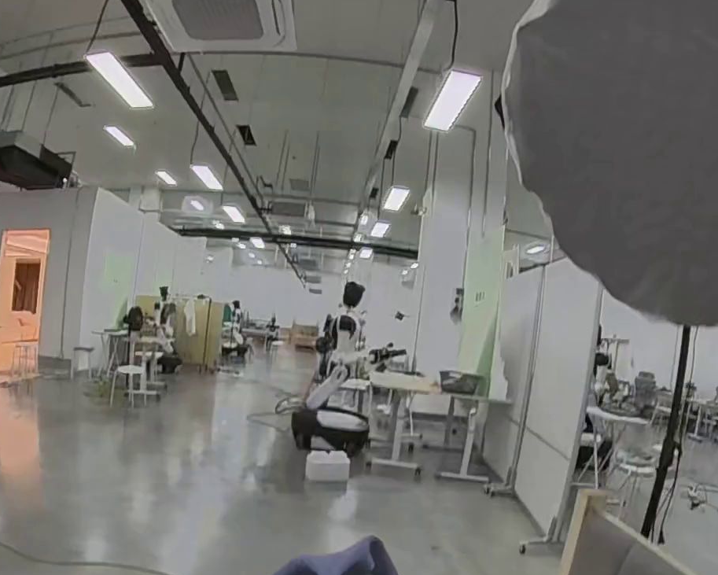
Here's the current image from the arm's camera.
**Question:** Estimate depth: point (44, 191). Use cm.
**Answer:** The depth is 592.2 cm.

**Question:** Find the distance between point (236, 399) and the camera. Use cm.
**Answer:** It's about 561.7 cm away.

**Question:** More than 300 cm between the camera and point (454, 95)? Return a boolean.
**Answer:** true

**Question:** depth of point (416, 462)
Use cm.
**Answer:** About 356.6 cm.

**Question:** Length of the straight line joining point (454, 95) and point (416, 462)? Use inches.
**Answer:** About 132.1 in apart.

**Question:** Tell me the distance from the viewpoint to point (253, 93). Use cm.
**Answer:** 652.9 cm.

